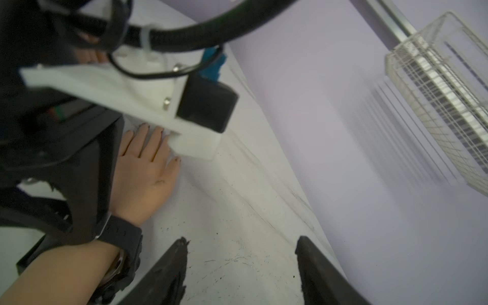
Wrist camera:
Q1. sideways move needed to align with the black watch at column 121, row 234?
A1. left by 9.7 centimetres

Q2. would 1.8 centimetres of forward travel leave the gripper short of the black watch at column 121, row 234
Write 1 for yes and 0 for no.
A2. 1

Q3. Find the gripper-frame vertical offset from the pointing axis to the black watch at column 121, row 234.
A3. down by 3.0 centimetres

